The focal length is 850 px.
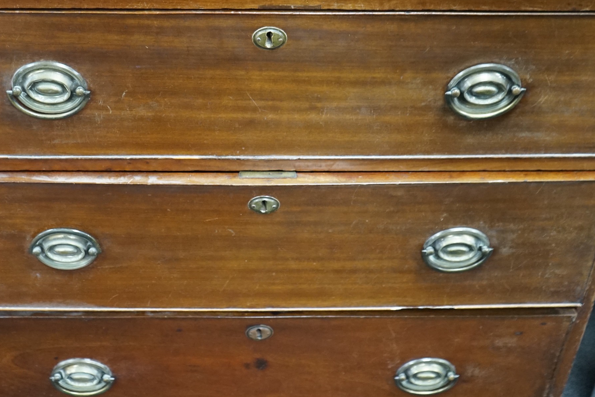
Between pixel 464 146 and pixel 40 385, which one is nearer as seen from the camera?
pixel 464 146

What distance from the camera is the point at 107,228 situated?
94 centimetres

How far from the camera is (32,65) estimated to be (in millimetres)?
811

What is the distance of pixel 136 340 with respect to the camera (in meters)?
1.06

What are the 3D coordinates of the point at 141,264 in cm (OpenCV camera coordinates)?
(-18, 8, 98)

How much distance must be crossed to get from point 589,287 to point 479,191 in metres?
0.21

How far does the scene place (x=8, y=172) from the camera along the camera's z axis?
89 centimetres

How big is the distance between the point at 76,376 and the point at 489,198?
56 cm

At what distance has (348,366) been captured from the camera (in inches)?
43.8

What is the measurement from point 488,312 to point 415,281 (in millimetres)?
111

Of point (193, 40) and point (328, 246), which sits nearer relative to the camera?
point (193, 40)

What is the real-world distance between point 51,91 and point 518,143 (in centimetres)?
49

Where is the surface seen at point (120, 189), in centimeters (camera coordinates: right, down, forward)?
(-19, -1, 91)

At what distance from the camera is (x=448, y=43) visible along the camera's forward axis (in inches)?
33.1

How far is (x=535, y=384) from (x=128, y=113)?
649 mm

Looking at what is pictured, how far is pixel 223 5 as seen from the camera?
793mm

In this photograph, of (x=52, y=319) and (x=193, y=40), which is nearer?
(x=193, y=40)

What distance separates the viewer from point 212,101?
0.86 meters

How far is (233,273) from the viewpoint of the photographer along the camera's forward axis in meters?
1.00

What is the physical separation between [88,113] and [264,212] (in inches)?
8.7

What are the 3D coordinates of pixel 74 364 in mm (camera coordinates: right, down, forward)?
(-282, 210, 1070)
